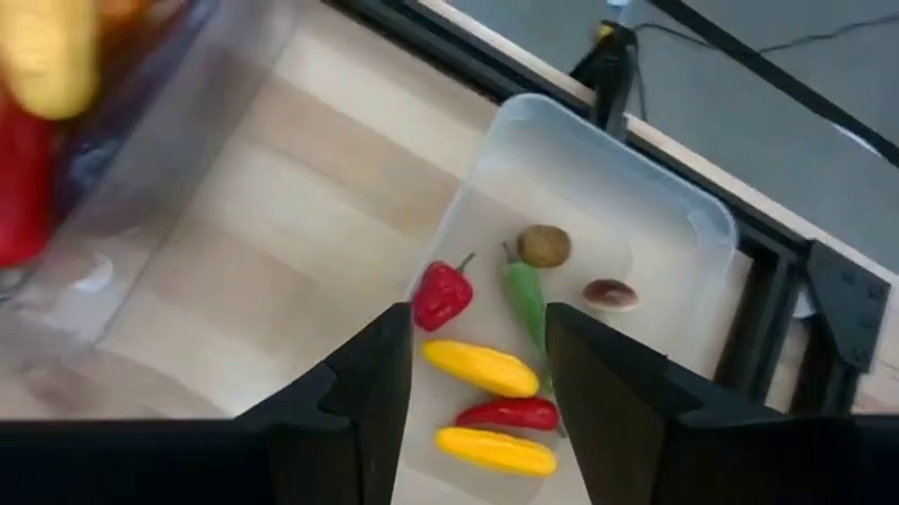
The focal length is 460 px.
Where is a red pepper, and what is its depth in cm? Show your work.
Position in the image: (441, 292)
Endpoints: (426, 330), (457, 268)
Span in pixels = sqrt((457 - 426)**2 + (330 - 268)**2) = 69 px
Real span ~ 3.5 cm
Depth = focal length * real span / span in pixels = 460 * 3.5 / 69 = 23.3 cm
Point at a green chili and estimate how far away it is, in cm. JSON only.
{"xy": [524, 298], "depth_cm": 24.5}
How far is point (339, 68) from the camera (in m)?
0.26
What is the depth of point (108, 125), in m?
0.19
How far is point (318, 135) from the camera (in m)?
0.25
